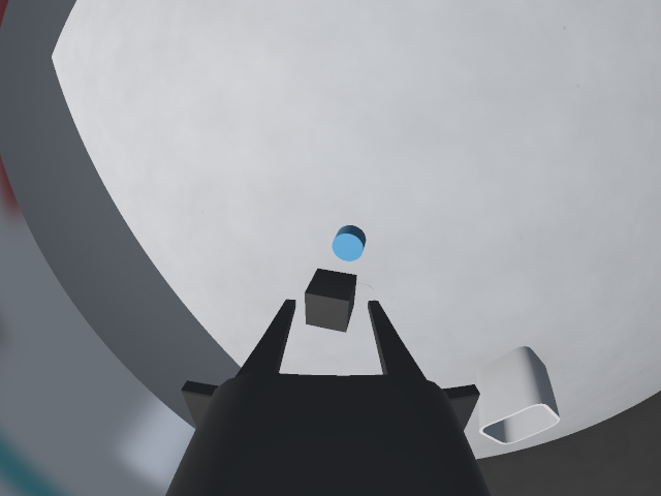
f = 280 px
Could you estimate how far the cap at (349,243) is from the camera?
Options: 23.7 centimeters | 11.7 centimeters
23.7 centimeters
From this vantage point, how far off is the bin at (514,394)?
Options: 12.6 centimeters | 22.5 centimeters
22.5 centimeters
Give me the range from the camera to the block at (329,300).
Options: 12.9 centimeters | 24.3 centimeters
24.3 centimeters
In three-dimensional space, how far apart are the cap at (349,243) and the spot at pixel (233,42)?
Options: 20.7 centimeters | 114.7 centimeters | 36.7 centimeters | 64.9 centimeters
20.7 centimeters
